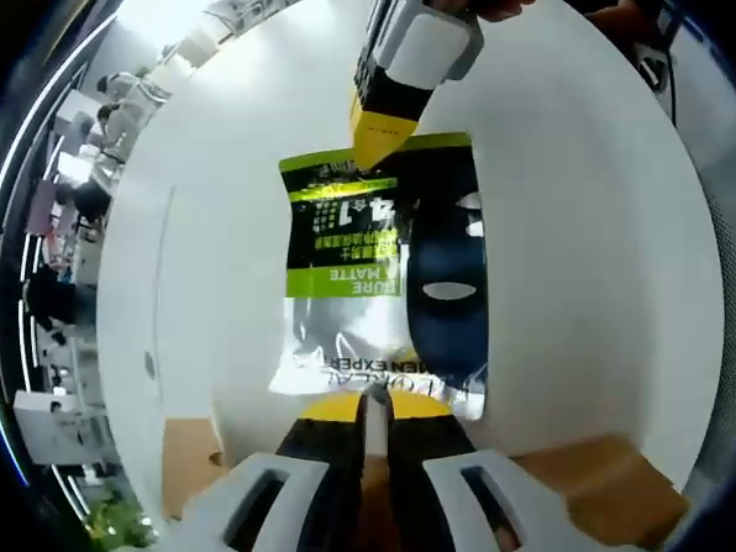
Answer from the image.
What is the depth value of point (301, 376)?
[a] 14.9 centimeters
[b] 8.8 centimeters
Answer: [a]
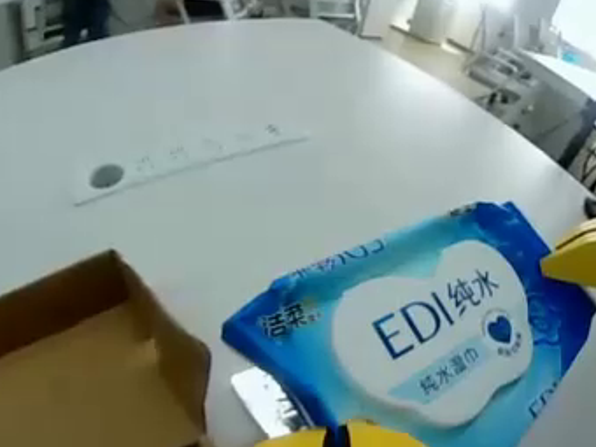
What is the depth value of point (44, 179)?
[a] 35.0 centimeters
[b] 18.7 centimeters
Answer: [a]
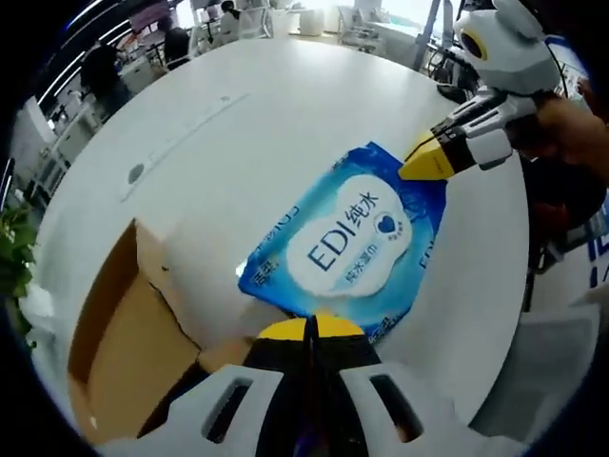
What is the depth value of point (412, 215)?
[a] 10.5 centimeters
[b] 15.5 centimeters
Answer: [b]
